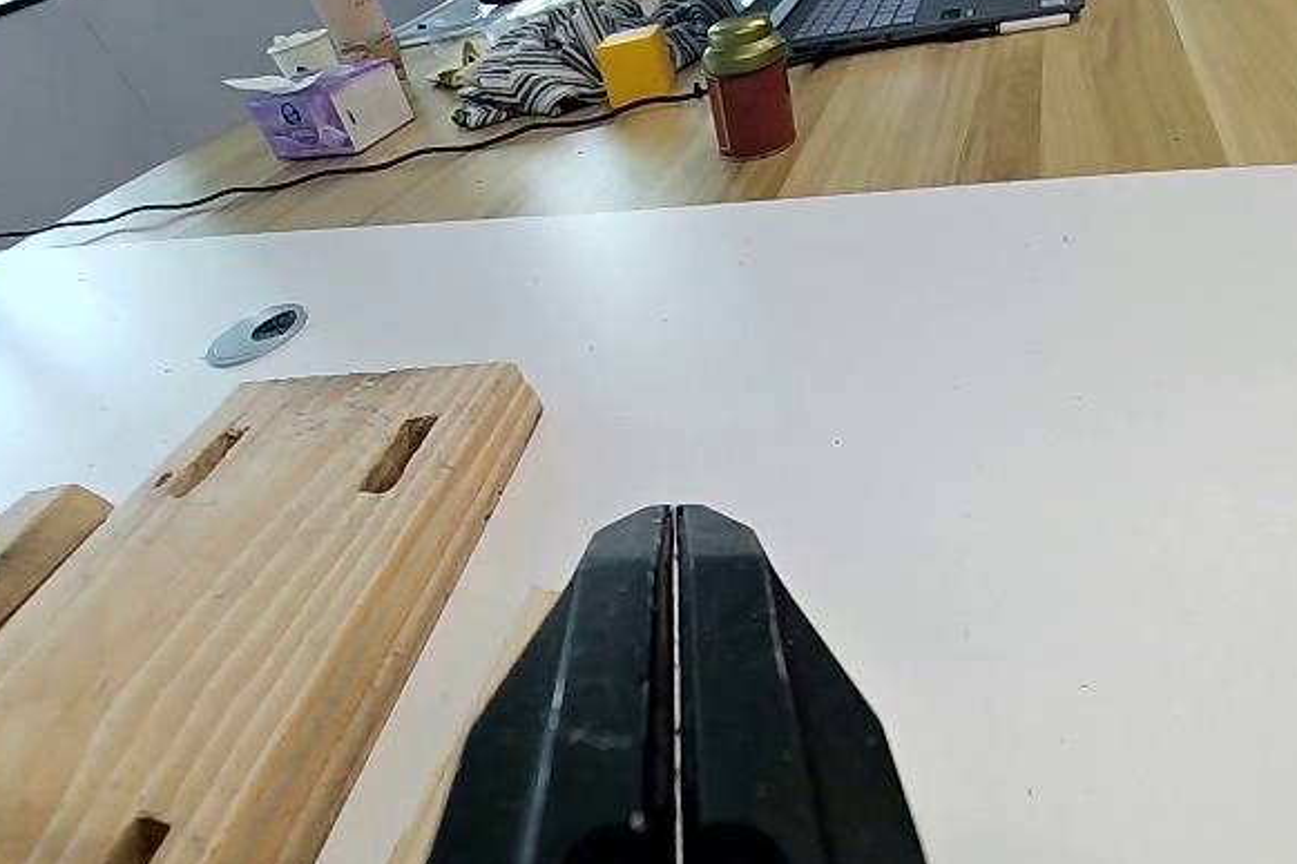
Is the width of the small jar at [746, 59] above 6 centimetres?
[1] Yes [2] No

2

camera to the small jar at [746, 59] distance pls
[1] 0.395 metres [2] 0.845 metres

1

